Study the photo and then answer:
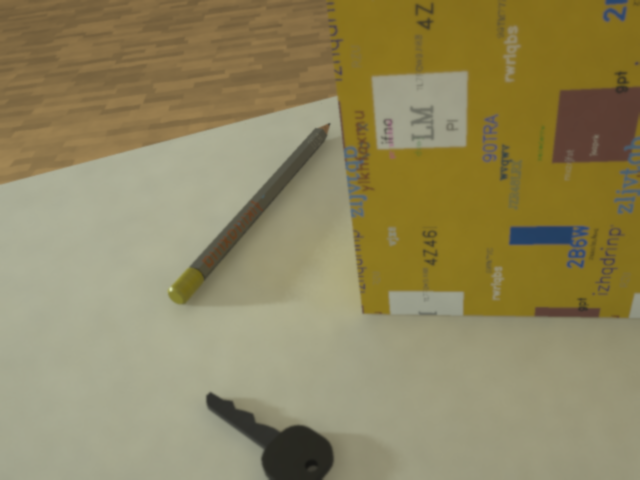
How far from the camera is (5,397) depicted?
0.761ft

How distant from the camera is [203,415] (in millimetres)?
215

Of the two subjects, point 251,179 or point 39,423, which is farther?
point 251,179

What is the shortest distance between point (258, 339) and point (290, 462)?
0.187ft

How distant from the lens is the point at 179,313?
0.839 feet

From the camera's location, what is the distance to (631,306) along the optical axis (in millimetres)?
221

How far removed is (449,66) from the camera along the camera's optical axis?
177 mm

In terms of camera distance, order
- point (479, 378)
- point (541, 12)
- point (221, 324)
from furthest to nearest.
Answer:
1. point (221, 324)
2. point (479, 378)
3. point (541, 12)

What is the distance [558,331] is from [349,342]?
0.073m

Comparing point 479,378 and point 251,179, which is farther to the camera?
point 251,179

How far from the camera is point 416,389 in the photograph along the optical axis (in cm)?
21.2

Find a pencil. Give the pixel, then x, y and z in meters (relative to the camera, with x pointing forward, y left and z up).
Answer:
(245, 219), at (0.288, 0.033, 0.009)

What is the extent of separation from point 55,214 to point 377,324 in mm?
183

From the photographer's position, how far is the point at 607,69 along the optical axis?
0.562 ft

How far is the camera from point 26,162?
133.0 centimetres

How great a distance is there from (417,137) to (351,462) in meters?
0.100

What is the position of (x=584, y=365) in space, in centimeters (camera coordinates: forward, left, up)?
(21.2, -8.7, -4.1)

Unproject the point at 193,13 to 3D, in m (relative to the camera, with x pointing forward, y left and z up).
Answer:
(1.968, 0.387, 0.692)
